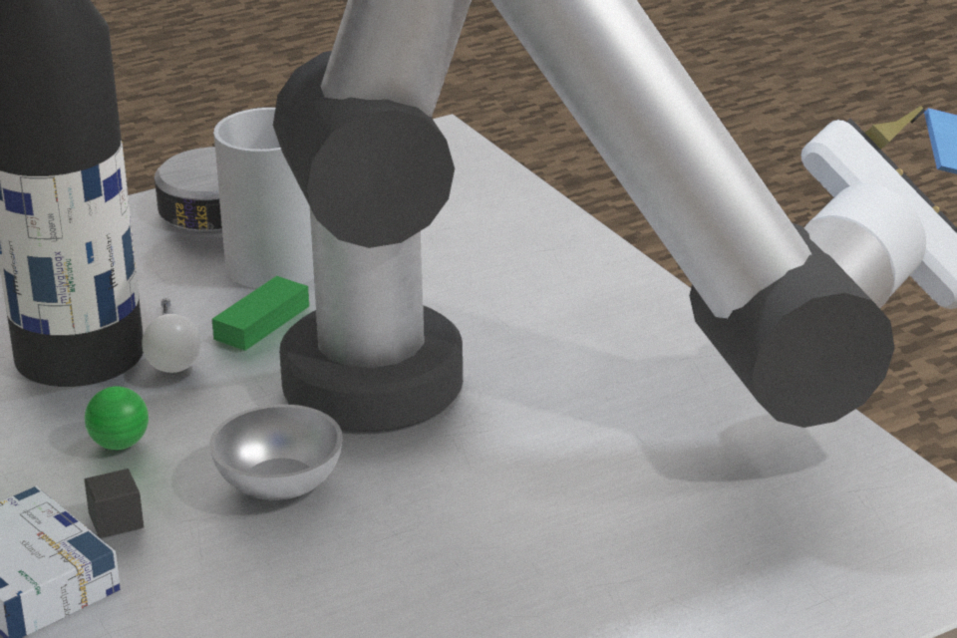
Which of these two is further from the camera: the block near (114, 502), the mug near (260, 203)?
the mug
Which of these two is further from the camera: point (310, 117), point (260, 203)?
point (260, 203)
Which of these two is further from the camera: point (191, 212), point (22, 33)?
point (191, 212)
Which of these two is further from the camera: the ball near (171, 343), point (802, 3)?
point (802, 3)
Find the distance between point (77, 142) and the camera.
1.29 meters
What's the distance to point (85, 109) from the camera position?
1.28 meters
